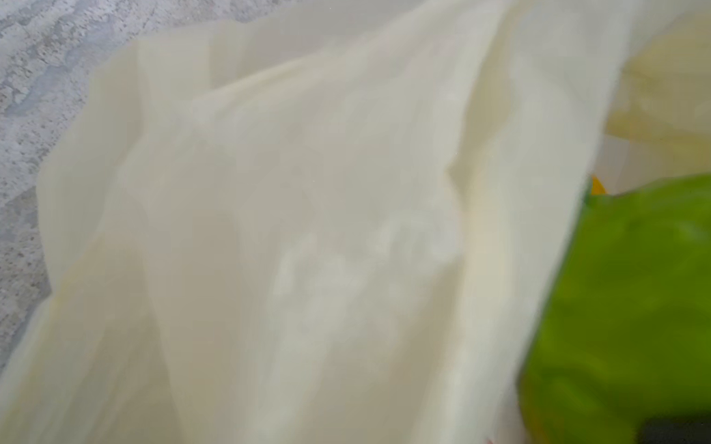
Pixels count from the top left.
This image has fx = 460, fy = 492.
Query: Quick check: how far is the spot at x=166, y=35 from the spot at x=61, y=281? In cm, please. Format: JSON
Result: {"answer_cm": 11.4}
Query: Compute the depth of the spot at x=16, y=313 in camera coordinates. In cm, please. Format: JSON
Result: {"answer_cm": 12.9}
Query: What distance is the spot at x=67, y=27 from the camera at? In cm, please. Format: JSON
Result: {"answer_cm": 16.9}
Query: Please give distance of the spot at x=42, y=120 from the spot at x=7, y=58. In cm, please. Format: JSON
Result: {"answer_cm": 3.0}
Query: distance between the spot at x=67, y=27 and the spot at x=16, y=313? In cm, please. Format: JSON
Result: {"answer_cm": 11.4}
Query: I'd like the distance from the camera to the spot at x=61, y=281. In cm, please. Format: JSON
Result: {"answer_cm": 13.8}
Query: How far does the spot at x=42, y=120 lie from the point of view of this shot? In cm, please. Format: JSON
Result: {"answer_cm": 15.1}
